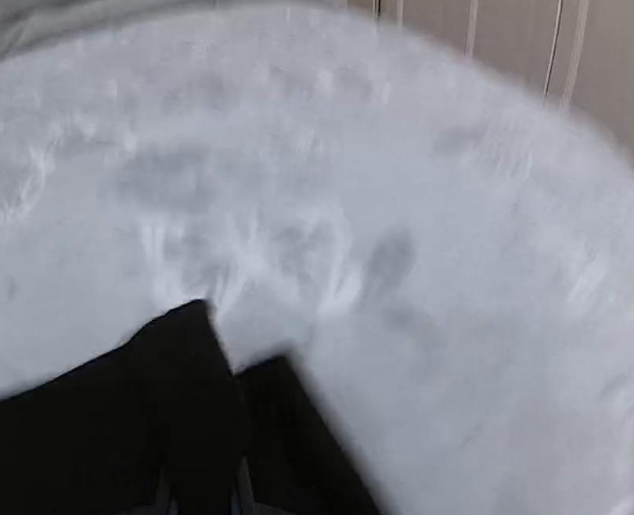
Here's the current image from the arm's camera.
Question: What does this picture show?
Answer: A robot or hand-held gripper's dark jaws are held over a large, pale, soft-looking surface, with beige panelling behind it.

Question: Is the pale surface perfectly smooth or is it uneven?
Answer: It is uneven, with creases and dimples across it.

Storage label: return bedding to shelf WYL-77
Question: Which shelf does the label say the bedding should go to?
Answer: Shelf WYL-77

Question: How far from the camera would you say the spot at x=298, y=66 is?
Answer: Around 51.2 cm

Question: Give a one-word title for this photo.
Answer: Fabric

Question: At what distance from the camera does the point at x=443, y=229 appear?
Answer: Around 27.8 cm

